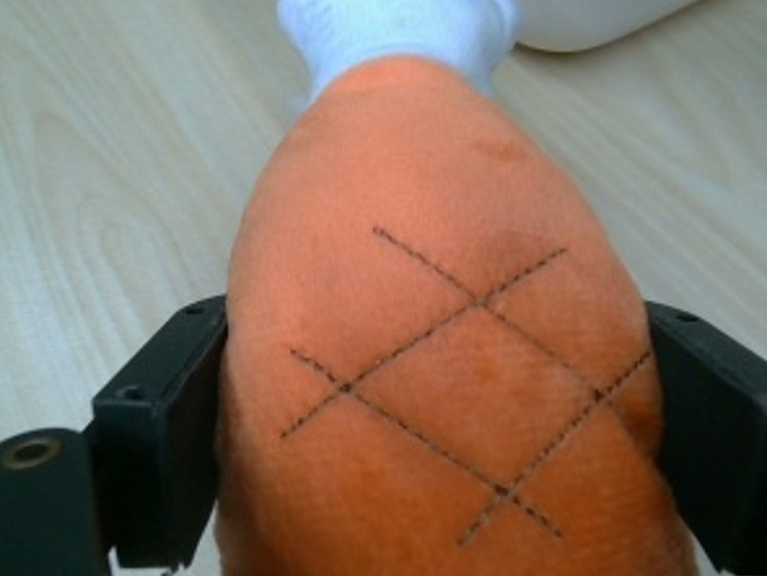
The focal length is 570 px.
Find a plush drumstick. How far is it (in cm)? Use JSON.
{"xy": [441, 416], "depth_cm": 6.9}
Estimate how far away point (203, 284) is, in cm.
16.4
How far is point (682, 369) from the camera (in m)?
0.077
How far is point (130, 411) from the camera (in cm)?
6.4
